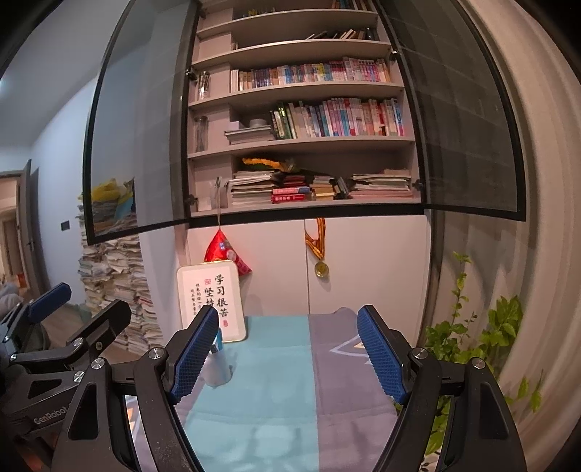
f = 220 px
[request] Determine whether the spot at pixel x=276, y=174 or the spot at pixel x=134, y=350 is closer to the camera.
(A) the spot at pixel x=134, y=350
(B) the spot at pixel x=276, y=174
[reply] B
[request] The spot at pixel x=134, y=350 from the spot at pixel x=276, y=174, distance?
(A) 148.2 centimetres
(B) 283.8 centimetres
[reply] A
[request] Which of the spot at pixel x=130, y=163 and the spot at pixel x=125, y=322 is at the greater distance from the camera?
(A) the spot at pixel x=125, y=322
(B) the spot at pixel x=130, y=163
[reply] B
